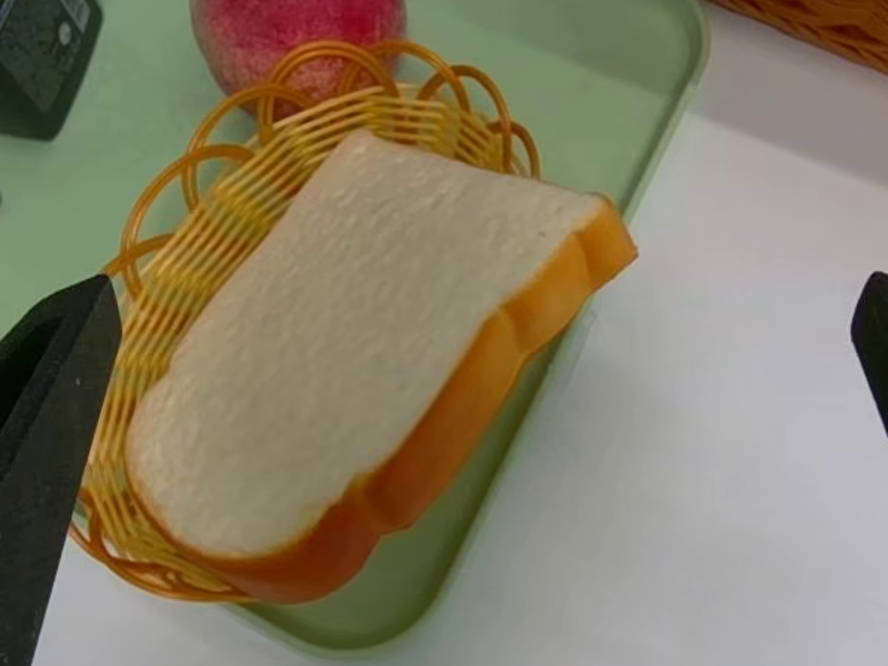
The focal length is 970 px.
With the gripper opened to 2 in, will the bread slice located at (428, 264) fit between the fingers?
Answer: no
